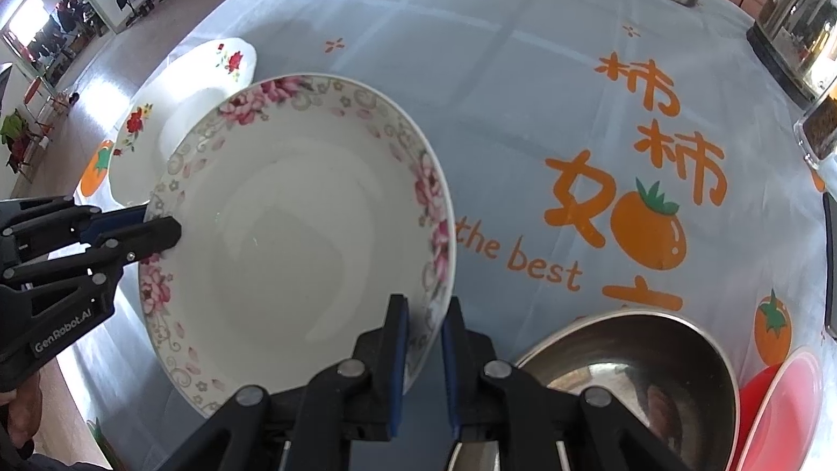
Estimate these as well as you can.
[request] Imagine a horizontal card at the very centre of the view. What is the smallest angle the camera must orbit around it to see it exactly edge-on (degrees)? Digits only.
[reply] 70
